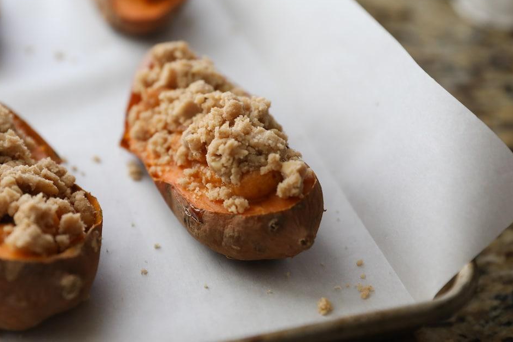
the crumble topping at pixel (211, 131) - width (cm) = 4.5
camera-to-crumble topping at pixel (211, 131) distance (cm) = 40.2
